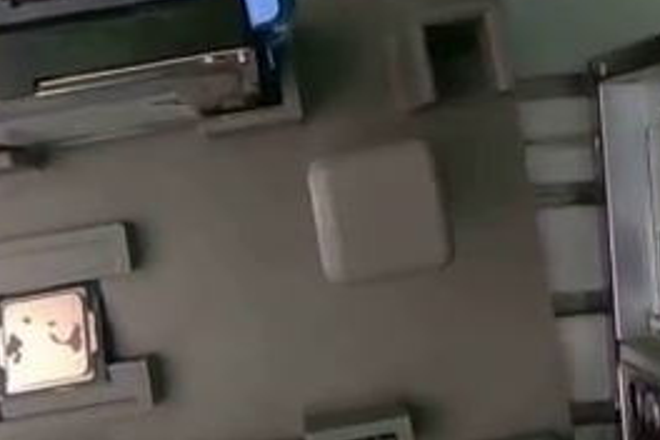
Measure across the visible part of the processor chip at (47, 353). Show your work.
Real size ≈ 3.1 cm
Opposite edges: (40, 295), (52, 387)
Size in pixels = √((52 − 40)² + (387 − 295)²) = 93 px
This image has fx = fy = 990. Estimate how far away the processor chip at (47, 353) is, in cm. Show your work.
Depth = focal length × real size ÷ size in pixels = 990 × 3.1 ÷ 93 = 33.0 cm
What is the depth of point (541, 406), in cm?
35.1
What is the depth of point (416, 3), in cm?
35.9
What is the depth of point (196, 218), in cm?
35.0
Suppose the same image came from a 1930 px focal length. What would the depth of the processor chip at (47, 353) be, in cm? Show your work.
Depth = focal length × real size ÷ size in pixels = 1930 × 3.1 ÷ 93 = 64.3 cm
